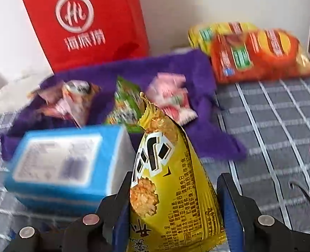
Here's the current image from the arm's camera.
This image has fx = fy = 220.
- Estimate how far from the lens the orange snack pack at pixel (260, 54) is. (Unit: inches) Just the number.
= 13.0
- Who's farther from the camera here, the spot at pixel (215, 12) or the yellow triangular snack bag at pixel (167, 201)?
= spot at pixel (215, 12)
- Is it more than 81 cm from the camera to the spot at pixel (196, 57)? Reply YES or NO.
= NO
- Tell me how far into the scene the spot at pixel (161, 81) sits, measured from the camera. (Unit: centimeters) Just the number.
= 35.5
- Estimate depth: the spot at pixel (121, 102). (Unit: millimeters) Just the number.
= 301
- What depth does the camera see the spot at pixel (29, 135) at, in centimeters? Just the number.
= 26.6
